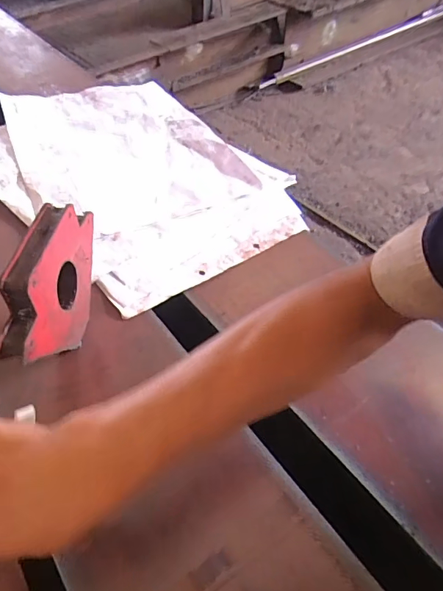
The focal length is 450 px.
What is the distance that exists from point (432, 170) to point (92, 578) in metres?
2.245

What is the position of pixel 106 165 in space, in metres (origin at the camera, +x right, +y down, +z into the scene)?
(-0.170, -0.189, 0.653)

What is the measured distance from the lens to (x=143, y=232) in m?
0.546

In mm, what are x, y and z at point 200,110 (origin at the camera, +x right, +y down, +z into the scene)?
(-134, -1104, 2752)

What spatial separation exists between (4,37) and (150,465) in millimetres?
1069

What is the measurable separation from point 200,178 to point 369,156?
77.27 inches

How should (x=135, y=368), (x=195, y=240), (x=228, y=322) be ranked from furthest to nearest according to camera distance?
(x=195, y=240) → (x=228, y=322) → (x=135, y=368)

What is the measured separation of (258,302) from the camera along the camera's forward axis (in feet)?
1.624

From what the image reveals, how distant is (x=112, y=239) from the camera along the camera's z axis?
1.768ft

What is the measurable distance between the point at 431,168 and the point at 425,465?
2073 millimetres

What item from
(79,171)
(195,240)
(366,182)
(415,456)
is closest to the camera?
(415,456)

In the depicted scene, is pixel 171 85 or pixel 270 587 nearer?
pixel 270 587

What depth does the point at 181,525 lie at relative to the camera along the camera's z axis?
0.328 m

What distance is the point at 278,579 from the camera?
310mm

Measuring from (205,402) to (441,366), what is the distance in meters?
0.282

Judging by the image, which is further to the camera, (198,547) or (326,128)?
(326,128)

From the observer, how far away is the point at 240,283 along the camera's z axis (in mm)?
511

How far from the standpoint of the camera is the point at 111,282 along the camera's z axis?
0.493m

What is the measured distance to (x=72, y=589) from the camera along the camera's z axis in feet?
0.965

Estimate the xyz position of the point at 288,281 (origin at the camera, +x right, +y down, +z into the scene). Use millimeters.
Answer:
(72, -14, 512)

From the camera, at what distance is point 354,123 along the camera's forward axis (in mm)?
2565

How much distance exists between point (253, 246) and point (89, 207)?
21.5 cm

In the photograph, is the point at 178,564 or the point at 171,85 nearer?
the point at 178,564
